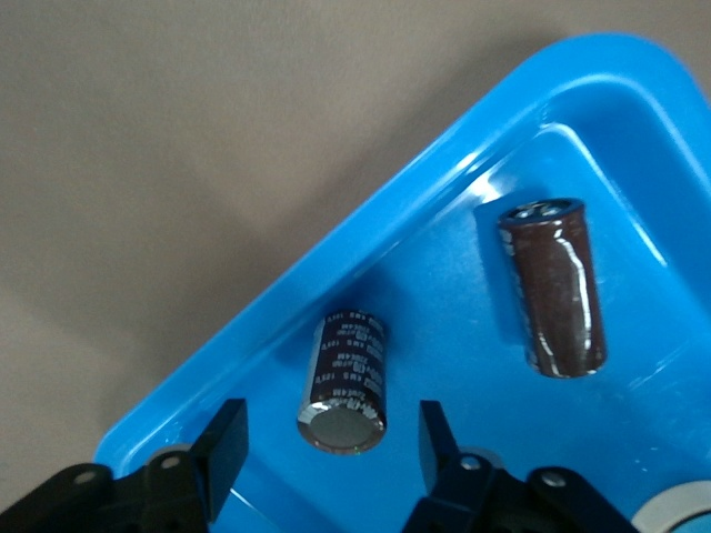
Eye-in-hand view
Would the dark brown capacitor at column 544, row 233 go between two walls 1 cm apart? (Y/N) N
Measure longest side of the dark brown capacitor at column 544, row 233. (in centimeters) Leave out the unit. 6.5
What's the depth to the dark brown capacitor at column 544, row 233? (in centimeters) Leave out the unit. 14.0
